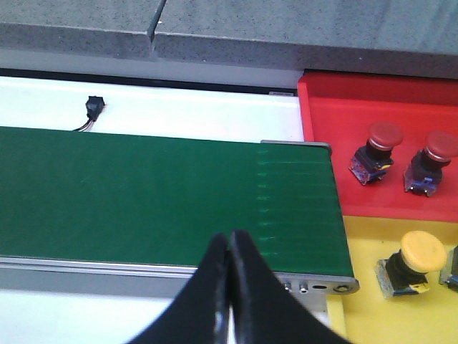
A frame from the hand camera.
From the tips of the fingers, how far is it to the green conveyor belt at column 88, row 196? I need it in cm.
It measures 25.7 cm.

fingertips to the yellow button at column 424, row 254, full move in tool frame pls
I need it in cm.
The fingertips will meet the yellow button at column 424, row 254 after a gripper-frame move of 16.2 cm to the right, 10.6 cm down and 15.8 cm forward.

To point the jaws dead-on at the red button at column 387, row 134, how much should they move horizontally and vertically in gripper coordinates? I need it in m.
The sideways and vertical offset from the gripper's axis to the red button at column 387, row 134 is 0.173 m to the right and 0.037 m down.

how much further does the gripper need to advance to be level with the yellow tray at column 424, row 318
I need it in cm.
16.9 cm along the approach axis.

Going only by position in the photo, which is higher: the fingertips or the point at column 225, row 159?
In the photo, the point at column 225, row 159 appears higher than the fingertips.

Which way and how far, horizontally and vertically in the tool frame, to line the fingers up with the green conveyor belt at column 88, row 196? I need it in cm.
Go 13.6 cm to the left and 7.6 cm down.

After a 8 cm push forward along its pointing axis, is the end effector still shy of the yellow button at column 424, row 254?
Yep.

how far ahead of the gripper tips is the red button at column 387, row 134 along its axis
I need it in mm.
That'd be 283 mm.

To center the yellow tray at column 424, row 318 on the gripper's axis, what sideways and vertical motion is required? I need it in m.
To line the gripper up with the yellow tray at column 424, row 318 in its own frame, it should move 0.184 m to the right and 0.186 m down.

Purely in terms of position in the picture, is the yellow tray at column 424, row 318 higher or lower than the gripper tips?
The yellow tray at column 424, row 318 is lower in the picture.

